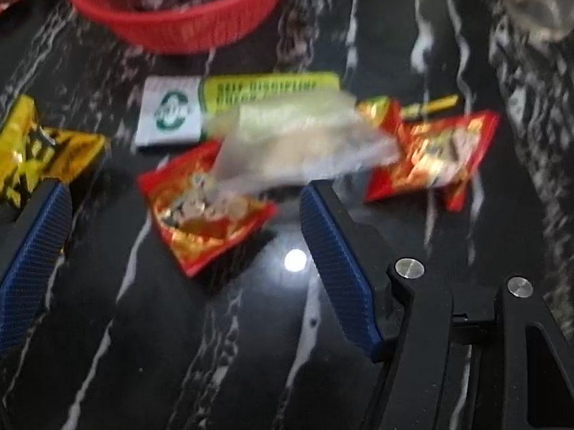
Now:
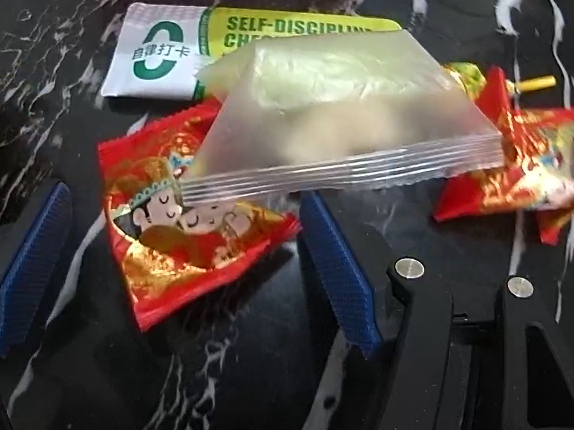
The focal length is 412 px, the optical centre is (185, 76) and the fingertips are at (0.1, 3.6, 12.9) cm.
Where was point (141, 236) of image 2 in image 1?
[179, 226]
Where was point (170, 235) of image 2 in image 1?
[198, 223]
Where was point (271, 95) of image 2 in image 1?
[251, 134]
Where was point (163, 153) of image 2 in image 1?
[188, 175]
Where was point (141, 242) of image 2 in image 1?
[180, 230]
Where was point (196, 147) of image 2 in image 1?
[208, 169]
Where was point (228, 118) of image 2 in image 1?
[226, 150]
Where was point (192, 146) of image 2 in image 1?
[206, 169]
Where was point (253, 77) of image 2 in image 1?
[239, 124]
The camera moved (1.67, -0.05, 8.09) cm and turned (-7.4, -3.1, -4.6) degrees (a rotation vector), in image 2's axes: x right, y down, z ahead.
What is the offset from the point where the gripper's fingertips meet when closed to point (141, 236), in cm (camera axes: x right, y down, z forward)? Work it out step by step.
In image 1: (179, 226)
Lens distortion: small
Without the rotation = (179, 226) rotated by (7.4, 3.1, 4.6) degrees = (192, 168)
Shift in y = 168 − 236 = -68 px
Pixels from centre = 168 − 76 = 92 px
Depth = (focal length × move down − pixels from centre × move ahead) / shift = (412 × (-0.05) − 92 × 8.09) / (-68) = (-20.6 − 744.28) / (-68) = -764.88 / (-68) = 11.2 cm
Right of the camera ≈ -1.3 cm
Down from the camera ≈ 4.6 cm
Offset = (right, down, depth) − fingertips = (-1.3, 4.6, 11.2) − (0.1, 3.6, 12.9) = (-1.4, 1.0, -1.7) cm
If I closed now, would that point be between the fingertips? yes
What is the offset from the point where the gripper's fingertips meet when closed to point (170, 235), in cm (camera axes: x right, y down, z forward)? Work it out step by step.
In image 1: (198, 223)
Lens distortion: small
Without the rotation = (198, 223) rotated by (7.4, 3.1, 4.6) degrees = (210, 167)
Shift in y = 167 − 235 = -68 px
Pixels from centre = 167 − 76 = 91 px
Depth = (focal length × move down − pixels from centre × move ahead) / shift = (412 × (-0.05) − 91 × 8.09) / (-68) = (-20.6 − 736.19) / (-68) = -756.79 / (-68) = 11.1 cm
Right of the camera ≈ -0.4 cm
Down from the camera ≈ 4.5 cm
Offset = (right, down, depth) − fingertips = (-0.4, 4.5, 11.1) − (0.1, 3.6, 12.9) = (-0.5, 0.9, -1.8) cm
If I closed now, would that point be between the fingertips? yes
